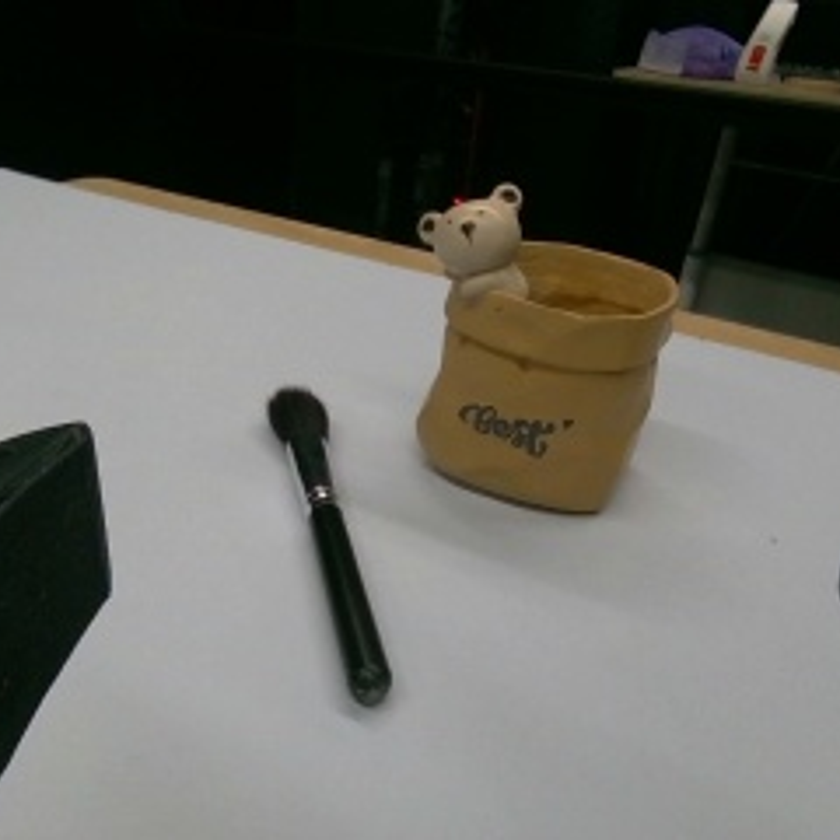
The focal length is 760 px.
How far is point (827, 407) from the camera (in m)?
0.363
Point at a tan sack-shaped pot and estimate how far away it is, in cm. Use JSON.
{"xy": [537, 404], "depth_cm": 25.1}
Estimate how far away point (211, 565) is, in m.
0.241
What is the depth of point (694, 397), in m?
0.365
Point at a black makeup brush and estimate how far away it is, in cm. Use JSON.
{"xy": [295, 411], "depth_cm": 29.7}
